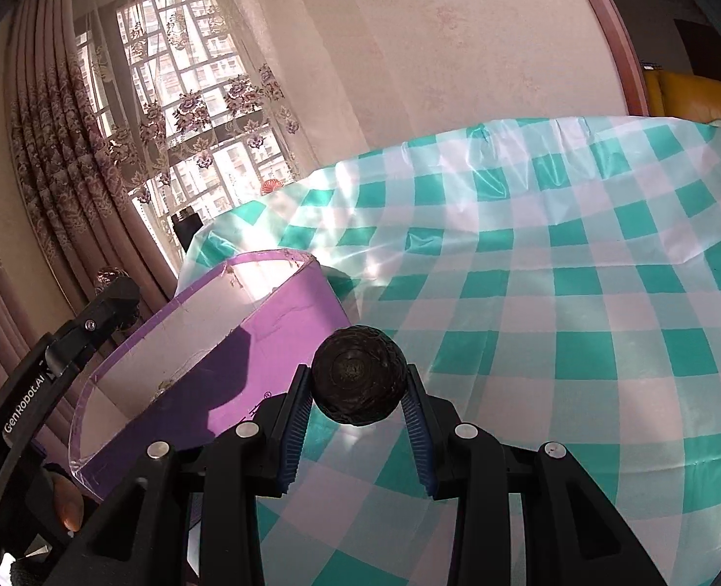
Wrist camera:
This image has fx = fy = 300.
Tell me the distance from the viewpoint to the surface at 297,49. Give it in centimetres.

82.4 centimetres, roughly.

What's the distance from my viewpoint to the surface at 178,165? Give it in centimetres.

It's about 94.4 centimetres away.

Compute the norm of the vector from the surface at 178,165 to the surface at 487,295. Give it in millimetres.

Approximately 1174 millimetres.

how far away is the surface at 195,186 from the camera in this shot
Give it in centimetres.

Maybe 101.6 centimetres.

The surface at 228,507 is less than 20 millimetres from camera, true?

No

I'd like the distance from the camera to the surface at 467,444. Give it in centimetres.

6.8 centimetres, roughly.

